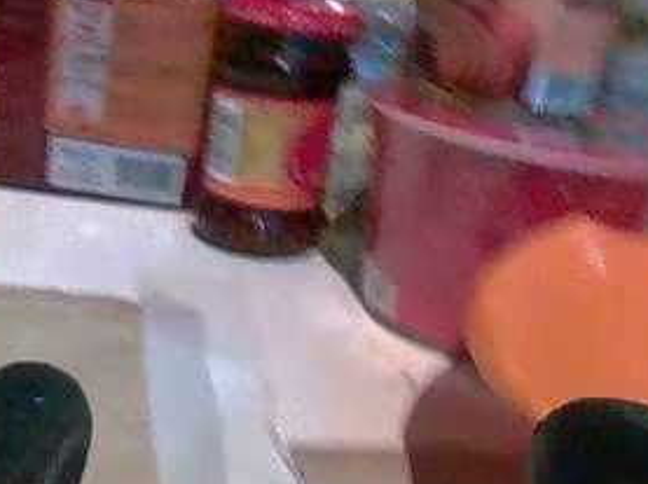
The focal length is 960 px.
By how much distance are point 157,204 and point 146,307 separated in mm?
115

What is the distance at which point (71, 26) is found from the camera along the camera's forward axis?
419mm

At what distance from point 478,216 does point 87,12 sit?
0.652ft

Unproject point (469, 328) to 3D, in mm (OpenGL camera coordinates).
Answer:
(36, -22, -242)

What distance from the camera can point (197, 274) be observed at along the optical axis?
1.284ft

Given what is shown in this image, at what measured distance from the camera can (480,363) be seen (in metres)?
0.23

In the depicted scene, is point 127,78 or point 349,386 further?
point 127,78

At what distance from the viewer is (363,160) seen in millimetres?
431

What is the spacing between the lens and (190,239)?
0.43 m

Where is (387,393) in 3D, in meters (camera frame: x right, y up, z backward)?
(0.021, -0.051, -0.318)

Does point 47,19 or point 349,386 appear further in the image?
point 47,19

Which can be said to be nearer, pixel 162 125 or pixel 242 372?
pixel 242 372

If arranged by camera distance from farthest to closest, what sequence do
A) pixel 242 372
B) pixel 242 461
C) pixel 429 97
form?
pixel 429 97, pixel 242 372, pixel 242 461

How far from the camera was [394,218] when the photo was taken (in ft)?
1.17

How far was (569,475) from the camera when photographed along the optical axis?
0.10 metres

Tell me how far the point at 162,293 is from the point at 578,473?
0.28 m

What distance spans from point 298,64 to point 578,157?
0.418 ft

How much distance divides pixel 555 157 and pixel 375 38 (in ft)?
0.47

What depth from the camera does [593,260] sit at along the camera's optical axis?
29.3 centimetres

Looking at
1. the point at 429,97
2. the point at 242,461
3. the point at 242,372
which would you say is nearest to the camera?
the point at 242,461

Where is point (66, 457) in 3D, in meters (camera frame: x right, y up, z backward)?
(-0.026, -0.022, -0.092)

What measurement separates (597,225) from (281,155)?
5.48 inches

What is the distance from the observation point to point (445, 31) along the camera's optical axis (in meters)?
0.40
